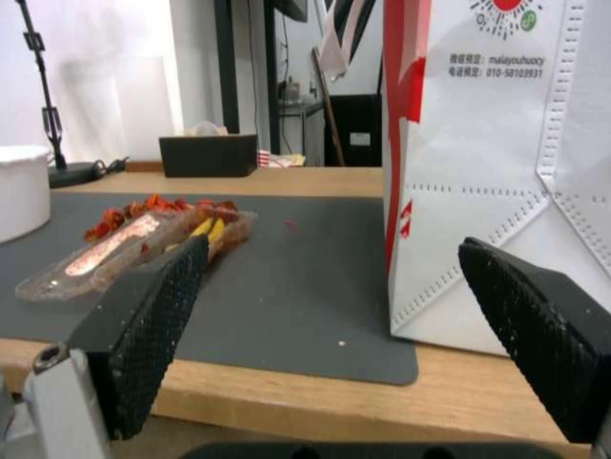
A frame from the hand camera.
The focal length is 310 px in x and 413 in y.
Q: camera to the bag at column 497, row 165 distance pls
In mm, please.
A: Approx. 199 mm
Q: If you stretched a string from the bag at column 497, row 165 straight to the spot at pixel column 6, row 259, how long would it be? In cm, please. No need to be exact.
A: Approx. 57 cm
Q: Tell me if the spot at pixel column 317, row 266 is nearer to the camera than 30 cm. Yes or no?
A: No
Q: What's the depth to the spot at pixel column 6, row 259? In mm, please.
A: Approx. 408 mm
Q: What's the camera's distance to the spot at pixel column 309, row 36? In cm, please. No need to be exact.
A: Approx. 255 cm
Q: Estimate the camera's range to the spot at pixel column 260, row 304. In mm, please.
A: Approx. 322 mm
